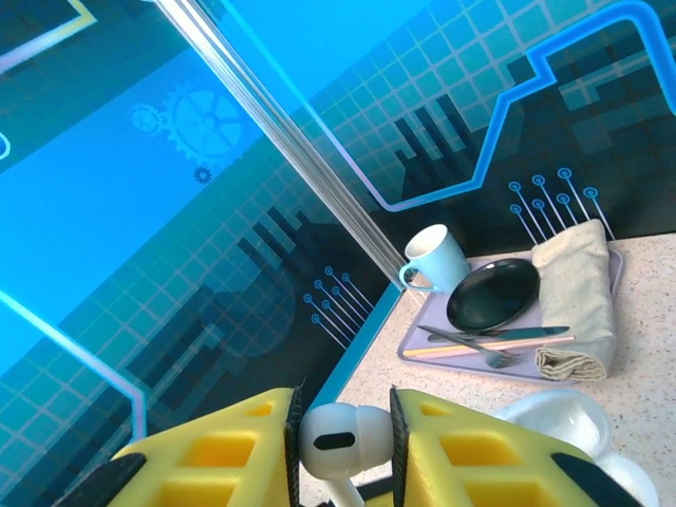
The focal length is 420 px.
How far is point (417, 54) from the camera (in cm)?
55.5
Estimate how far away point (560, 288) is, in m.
0.545
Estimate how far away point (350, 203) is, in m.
0.853
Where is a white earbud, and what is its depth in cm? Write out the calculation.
Location: (345, 438)
Edges: (300, 455), (392, 455)
Apparent size = 392 - 300 = 92 px
Actual size ≈ 1.9 cm
Distance from the camera = focal length · actual size / apparent size = 420 · 1.9 / 92 = 8.7 cm
